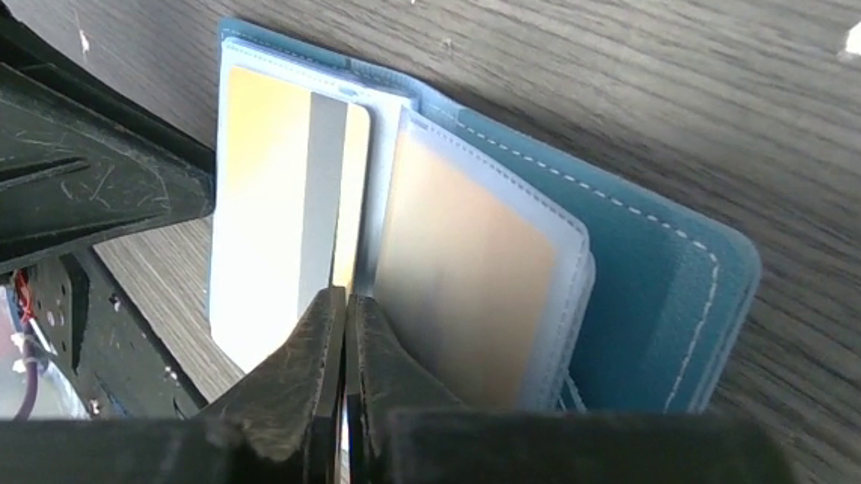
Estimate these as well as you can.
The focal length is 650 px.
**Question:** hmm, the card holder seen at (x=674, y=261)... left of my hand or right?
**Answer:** Right

